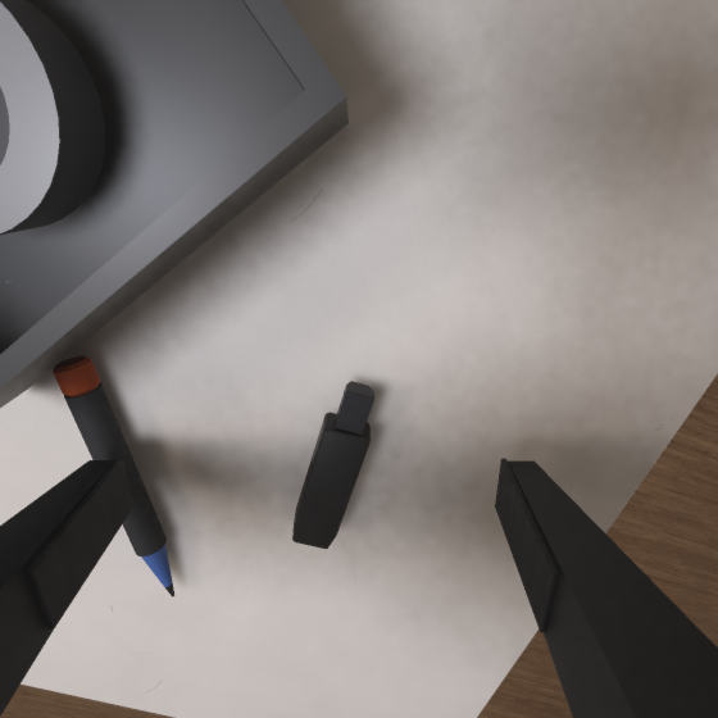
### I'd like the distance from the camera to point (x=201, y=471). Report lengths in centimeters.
14.9

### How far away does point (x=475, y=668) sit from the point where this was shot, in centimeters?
18.4

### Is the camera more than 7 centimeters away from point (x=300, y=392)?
yes

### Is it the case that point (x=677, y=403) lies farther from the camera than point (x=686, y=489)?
no

